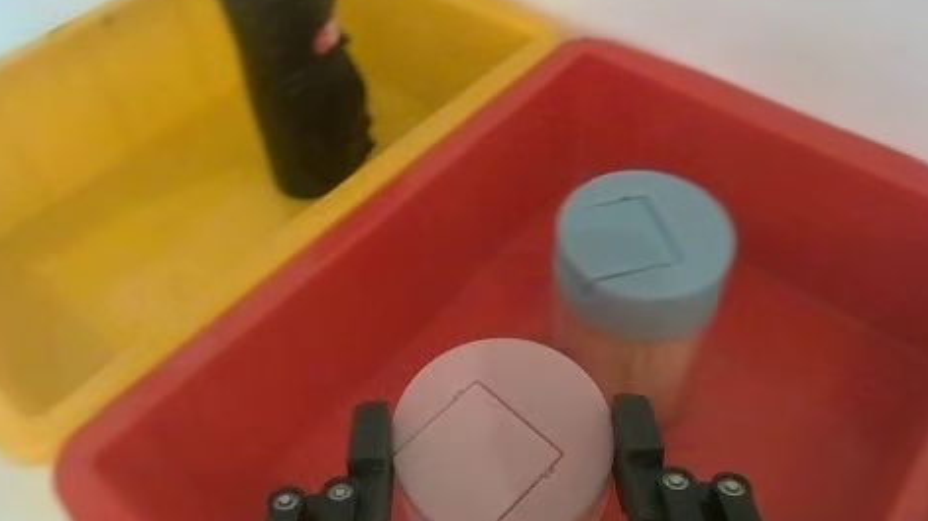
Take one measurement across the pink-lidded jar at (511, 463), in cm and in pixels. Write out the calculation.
True span ≈ 4.4 cm
Edge pixels: (396, 463), (612, 463)
Apparent span = 612 - 396 = 216 px
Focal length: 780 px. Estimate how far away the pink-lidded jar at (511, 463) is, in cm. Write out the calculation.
Depth = focal length · true span / apparent span = 780 · 4.4 / 216 = 15.9 cm
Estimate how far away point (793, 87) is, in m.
0.307
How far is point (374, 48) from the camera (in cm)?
42.4
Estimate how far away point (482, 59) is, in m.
0.375
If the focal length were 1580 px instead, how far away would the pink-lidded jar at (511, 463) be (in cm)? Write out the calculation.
Depth = focal length · true span / apparent span = 1580 · 4.4 / 216 = 32.2 cm
